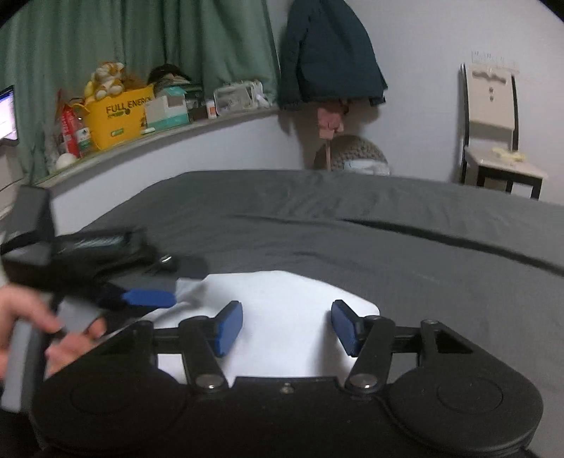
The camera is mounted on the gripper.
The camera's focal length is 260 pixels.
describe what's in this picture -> A gripper faces a white soft-looking item on a wide grey surface, with a hand holding another gripper device at left and a cluttered shelf, a hanging jacket and a chair in the background.
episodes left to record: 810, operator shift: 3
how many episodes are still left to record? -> There are 810 episodes left to record.
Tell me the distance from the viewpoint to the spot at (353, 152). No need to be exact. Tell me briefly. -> Around 1484 mm.
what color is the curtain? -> Muted green
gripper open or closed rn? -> The gripper is open, with its two fingertips apart.
